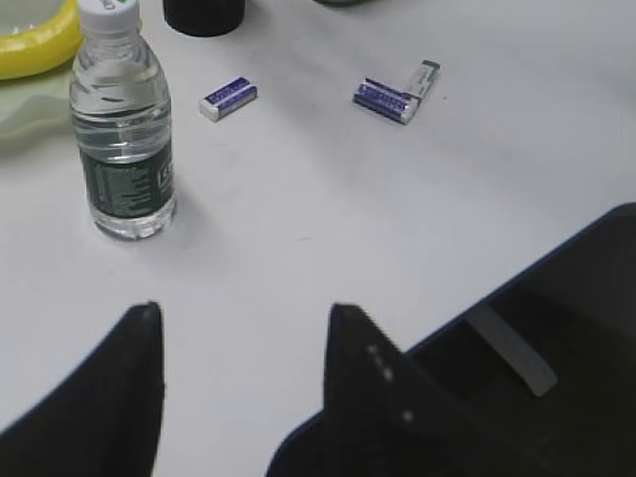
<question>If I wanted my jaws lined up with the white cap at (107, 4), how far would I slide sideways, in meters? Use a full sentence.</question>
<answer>The off-center distance of the white cap at (107, 4) from the gripper centerline is 0.065 m to the left.</answer>
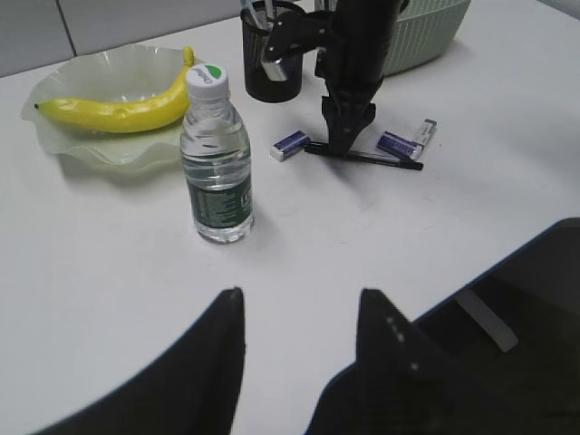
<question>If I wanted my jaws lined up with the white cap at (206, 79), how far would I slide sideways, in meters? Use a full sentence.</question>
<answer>The off-center distance of the white cap at (206, 79) from the gripper centerline is 0.065 m to the left.</answer>
